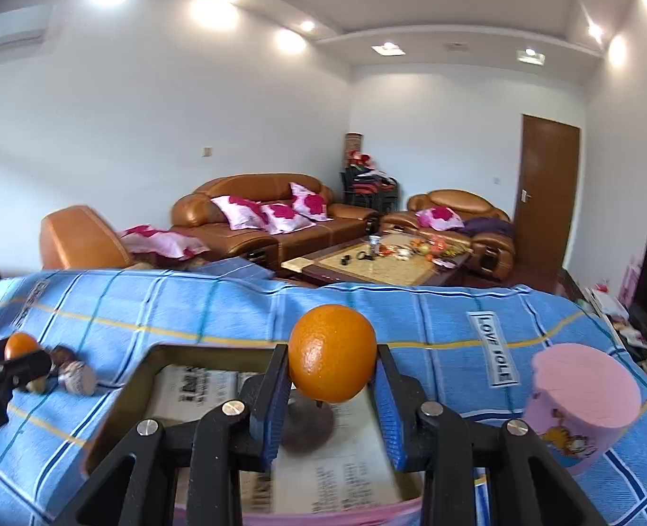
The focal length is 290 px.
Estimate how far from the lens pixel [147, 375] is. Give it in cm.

Depth: 20.1 cm.

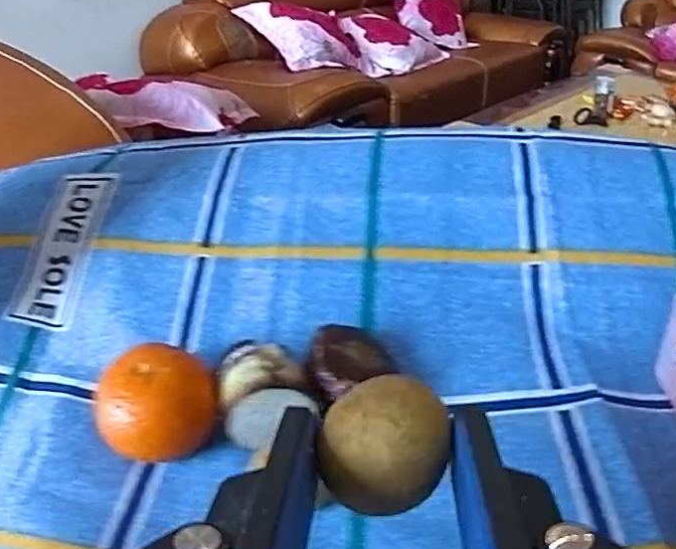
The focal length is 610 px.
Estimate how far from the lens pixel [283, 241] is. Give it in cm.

Depth: 28.7 cm.

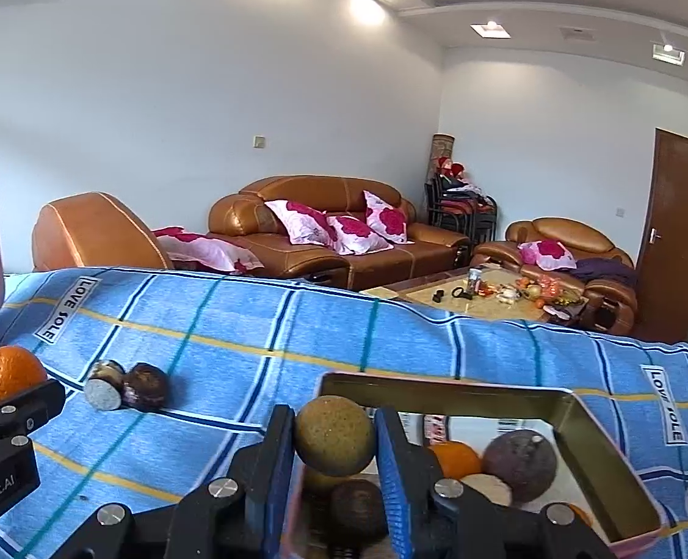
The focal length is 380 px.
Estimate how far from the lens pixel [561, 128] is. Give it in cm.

Depth: 334.2 cm.

